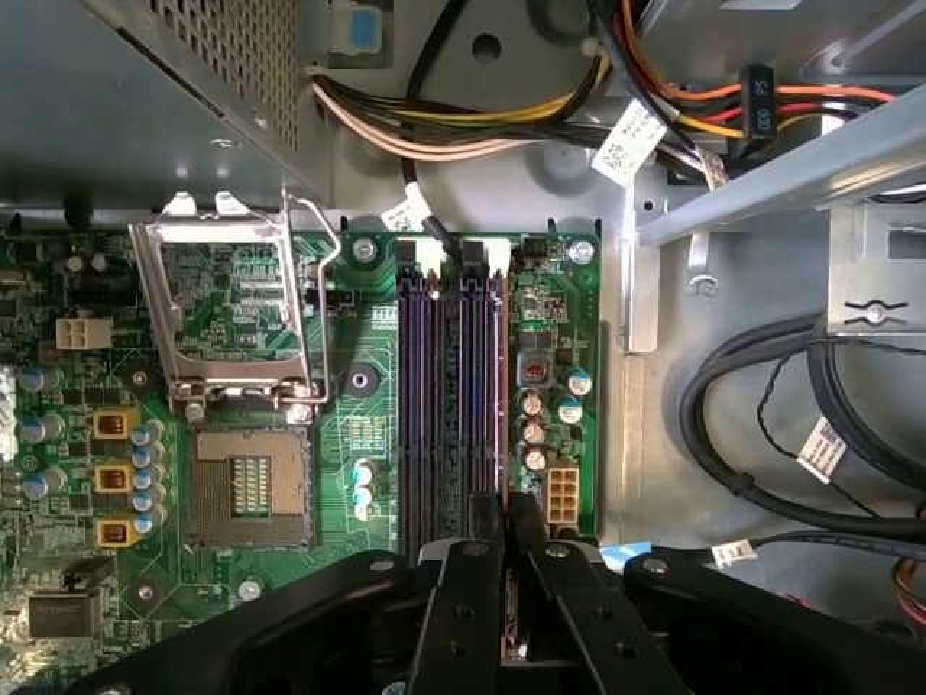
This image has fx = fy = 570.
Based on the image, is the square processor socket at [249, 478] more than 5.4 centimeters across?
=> Nope.
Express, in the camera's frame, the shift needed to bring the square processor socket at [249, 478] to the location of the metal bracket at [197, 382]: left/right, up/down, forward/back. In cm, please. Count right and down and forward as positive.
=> [-1.4, -3.3, -0.7]
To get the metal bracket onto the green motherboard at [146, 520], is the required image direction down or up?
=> down
